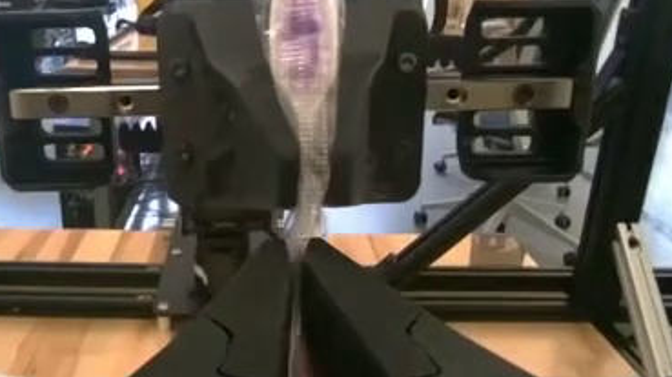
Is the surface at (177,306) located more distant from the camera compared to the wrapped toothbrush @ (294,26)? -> yes
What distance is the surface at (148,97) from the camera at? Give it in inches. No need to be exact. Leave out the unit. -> 7
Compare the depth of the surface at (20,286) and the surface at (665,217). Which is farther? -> surface at (665,217)
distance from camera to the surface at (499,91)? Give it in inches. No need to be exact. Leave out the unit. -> 7
